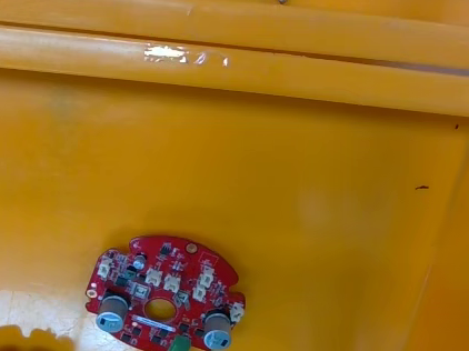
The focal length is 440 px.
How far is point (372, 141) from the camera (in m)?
0.235
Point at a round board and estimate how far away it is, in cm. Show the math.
Pixel: (163, 291)
Edge pixels: (98, 260), (231, 329)
Apparent span = √((231 - 98)² + (329 - 260)²) = 150 px
Real span ≈ 8.6 cm
Depth = focal length · real span / apparent span = 440 · 8.6 / 150 = 25.2 cm
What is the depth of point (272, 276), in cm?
26.4
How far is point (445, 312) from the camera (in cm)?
25.1
